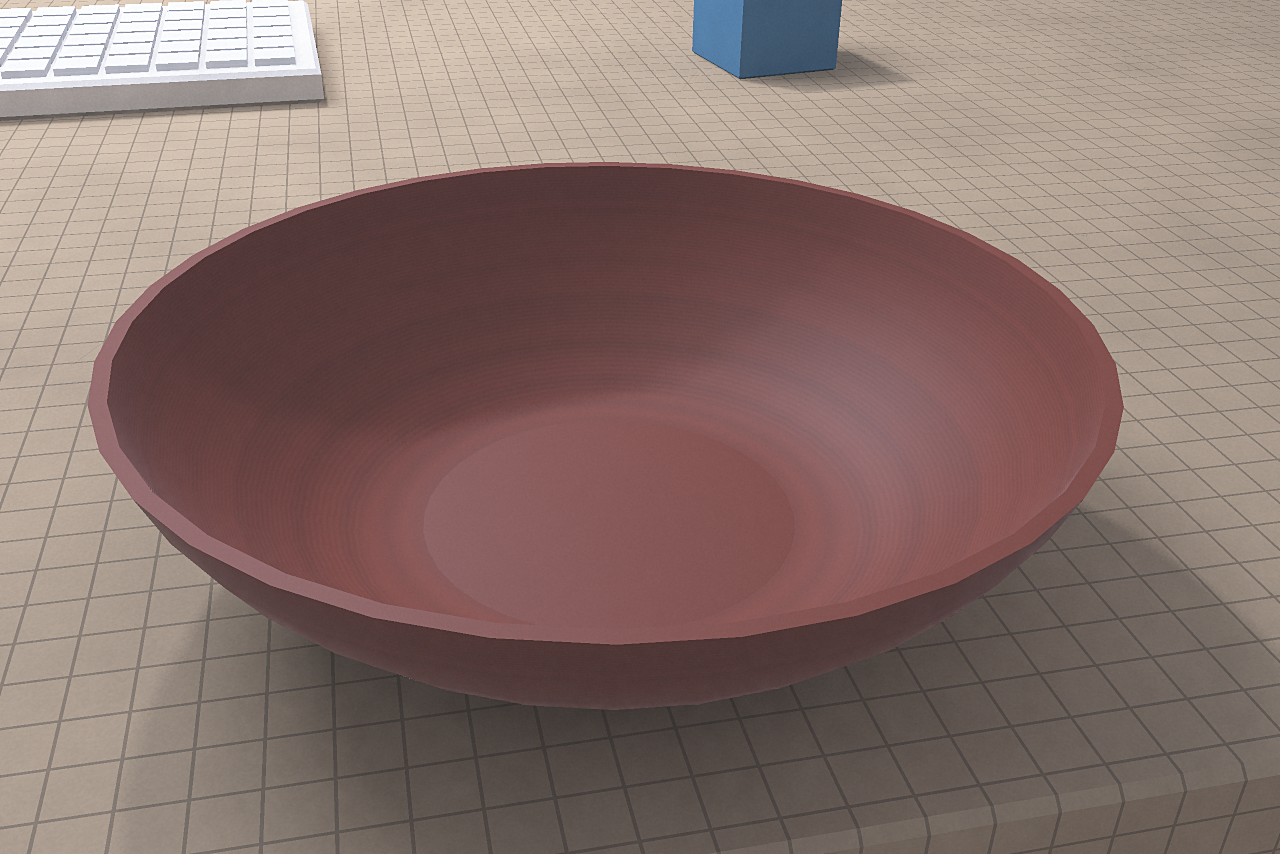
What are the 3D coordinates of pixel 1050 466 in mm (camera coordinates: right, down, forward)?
(73, 7, 225)

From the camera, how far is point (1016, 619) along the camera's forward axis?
24.2 centimetres

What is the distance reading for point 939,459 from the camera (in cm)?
26.0

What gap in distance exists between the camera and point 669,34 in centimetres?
63.1

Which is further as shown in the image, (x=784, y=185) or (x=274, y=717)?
(x=784, y=185)

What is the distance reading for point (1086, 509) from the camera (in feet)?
0.90

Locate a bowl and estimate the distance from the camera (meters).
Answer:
[605, 426], 0.293 meters

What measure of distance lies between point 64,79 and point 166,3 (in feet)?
0.65

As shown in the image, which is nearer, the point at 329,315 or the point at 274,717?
the point at 274,717

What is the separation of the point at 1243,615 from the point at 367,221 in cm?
20.6

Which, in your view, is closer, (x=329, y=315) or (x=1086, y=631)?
(x=1086, y=631)

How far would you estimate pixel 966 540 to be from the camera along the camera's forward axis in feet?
0.75

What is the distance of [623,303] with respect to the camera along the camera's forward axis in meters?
0.32

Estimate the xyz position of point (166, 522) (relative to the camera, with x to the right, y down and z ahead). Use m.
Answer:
(-0.068, 0.014, 0.182)

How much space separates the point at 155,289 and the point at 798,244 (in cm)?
14.7

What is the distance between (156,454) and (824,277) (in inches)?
6.23

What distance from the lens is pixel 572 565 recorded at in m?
0.25

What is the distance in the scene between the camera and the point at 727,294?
1.025 feet
